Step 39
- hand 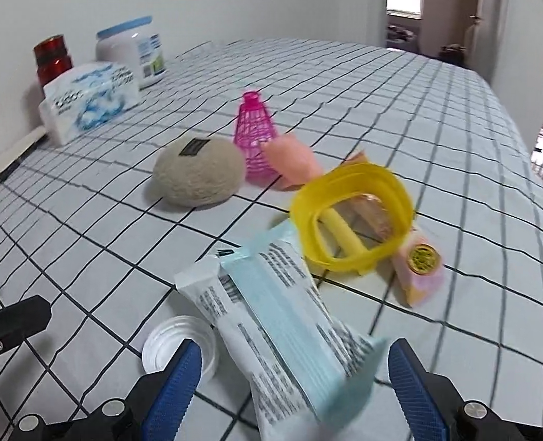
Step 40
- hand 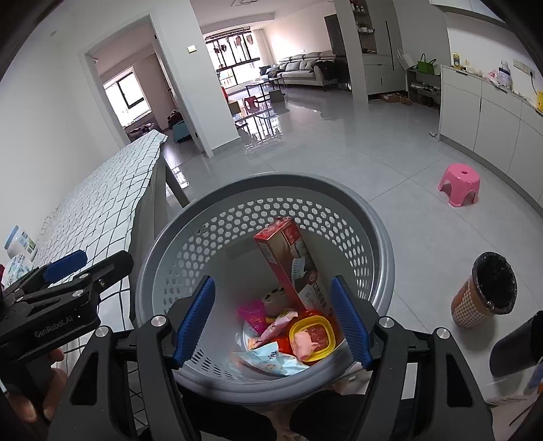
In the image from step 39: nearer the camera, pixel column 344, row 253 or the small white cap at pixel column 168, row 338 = small white cap at pixel column 168, row 338
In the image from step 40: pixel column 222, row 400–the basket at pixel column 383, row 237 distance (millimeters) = 180
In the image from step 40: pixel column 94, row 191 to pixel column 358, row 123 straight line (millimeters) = 2484
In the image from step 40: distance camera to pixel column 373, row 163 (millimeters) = 1459
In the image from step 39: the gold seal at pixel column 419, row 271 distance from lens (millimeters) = 164
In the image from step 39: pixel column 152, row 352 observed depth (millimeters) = 147
